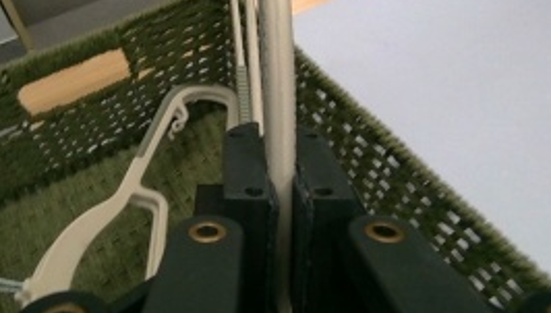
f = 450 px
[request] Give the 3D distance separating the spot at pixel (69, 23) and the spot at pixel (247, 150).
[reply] 63.5 inches.
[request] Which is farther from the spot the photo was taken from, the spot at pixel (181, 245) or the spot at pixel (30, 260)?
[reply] The spot at pixel (30, 260).
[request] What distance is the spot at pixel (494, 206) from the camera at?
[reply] 14.3 inches.
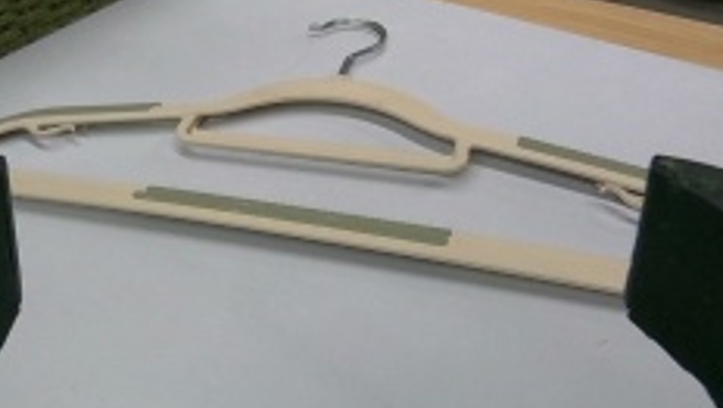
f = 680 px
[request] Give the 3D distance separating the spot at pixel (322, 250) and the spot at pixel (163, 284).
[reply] 2.8 inches.
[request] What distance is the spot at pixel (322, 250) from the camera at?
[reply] 12.2 inches.
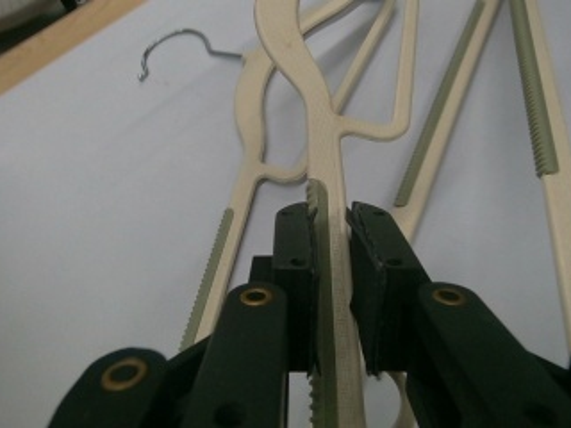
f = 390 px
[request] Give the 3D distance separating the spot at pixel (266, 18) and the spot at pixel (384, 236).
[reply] 4.4 inches.
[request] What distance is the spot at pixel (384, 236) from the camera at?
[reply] 3.4 inches.
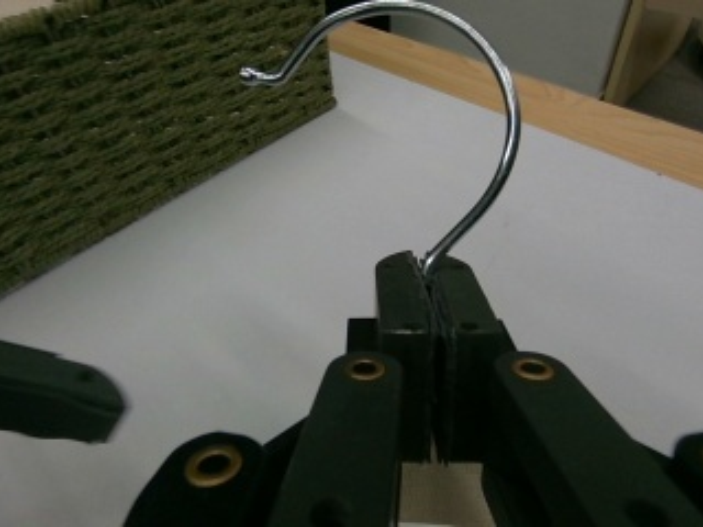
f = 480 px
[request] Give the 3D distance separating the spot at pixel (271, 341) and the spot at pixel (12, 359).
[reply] 5.1 inches.
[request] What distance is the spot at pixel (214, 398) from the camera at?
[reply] 8.4 inches.
